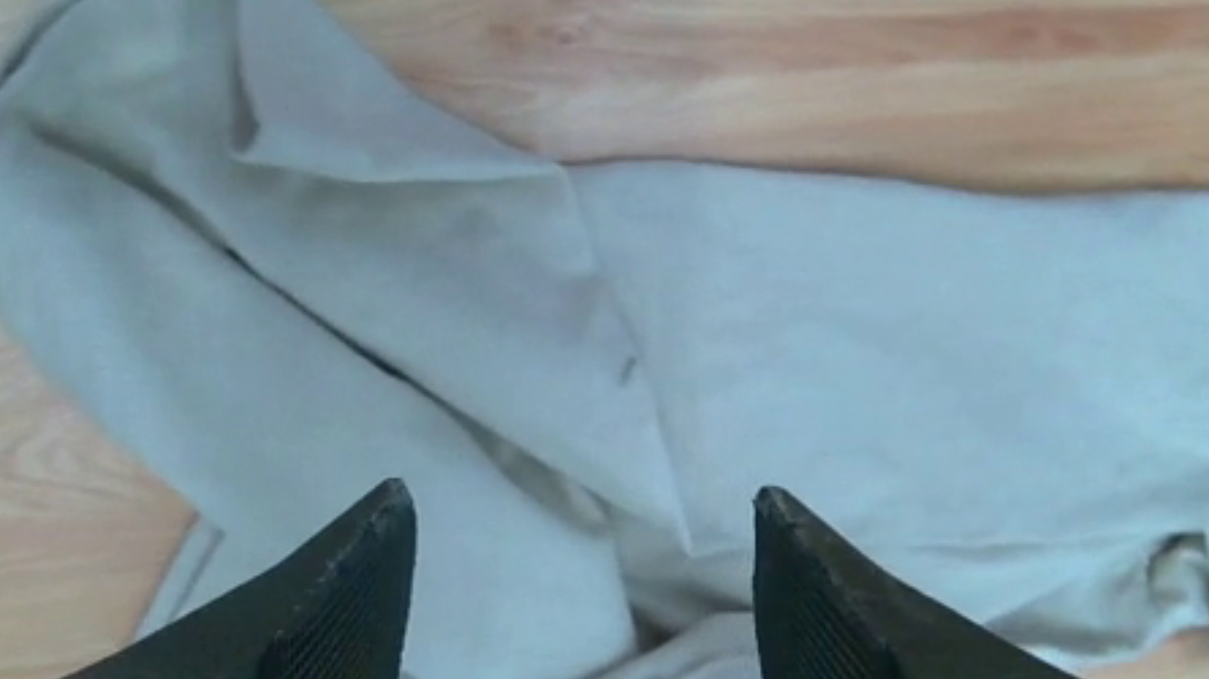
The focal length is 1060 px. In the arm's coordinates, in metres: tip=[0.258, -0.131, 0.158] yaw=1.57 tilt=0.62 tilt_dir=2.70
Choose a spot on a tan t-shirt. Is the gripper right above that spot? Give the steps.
Tan t-shirt: pixel (927, 389)
Where the gripper would land: (436, 303)
Error right in the picture ≈ 0.154 m
Error up in the picture ≈ -0.041 m
Picture right, in the arm's axes = (cos(yaw), sin(yaw)) = (cos(1.57), sin(1.57)) = (0.001, 1.000)
Picture up, in the arm's axes = (-sin(yaw), cos(yaw)) = (-1.000, 0.001)
Move = error right · picture right + error up · picture up = 0.154 · (0.001, 1.000) + (-0.041) · (-1.000, 0.001) = (0.041, 0.154) m
Goal = tip + move = (0.258, -0.131) + (0.041, 0.154) = (0.299, 0.023) m
Distance to move = √(0.041² + 0.154²) = 0.159 m
Lined up (within 0.02 m)? 0.159 ≥ 0.02, so no
